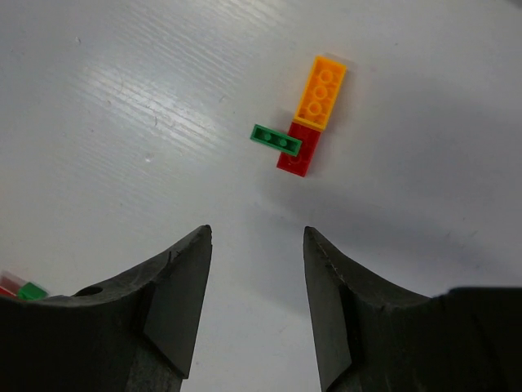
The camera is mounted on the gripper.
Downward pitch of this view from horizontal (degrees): 66 deg
